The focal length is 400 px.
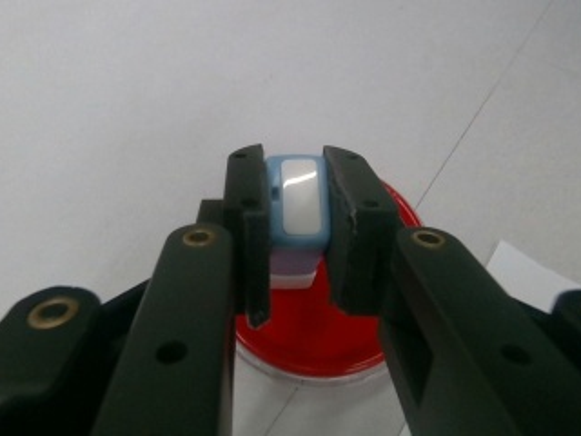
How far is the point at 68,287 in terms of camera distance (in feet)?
0.21

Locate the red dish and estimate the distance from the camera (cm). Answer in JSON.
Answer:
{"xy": [313, 342], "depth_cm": 12.4}

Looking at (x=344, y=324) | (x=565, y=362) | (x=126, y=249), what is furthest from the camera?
(x=126, y=249)

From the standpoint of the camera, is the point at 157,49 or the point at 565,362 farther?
the point at 157,49

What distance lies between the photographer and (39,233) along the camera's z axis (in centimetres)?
15.0

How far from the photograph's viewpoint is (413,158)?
0.553 feet

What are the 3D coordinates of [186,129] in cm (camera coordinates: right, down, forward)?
(-4.6, -3.9, 17.2)

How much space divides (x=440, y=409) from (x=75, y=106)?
186 millimetres

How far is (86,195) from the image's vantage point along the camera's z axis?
15.7cm

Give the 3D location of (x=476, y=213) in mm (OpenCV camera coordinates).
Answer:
(72, -2, 159)

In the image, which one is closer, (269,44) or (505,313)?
(505,313)

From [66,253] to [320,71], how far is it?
13.7 cm

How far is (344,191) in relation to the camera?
0.298 feet

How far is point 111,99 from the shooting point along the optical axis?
0.584ft

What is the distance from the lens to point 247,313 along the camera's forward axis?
0.09m

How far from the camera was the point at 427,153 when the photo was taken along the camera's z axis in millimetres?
170

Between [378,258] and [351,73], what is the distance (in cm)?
12.7

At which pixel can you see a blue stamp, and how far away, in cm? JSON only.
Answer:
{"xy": [298, 206], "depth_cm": 10.0}

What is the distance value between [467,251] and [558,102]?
14.9 centimetres
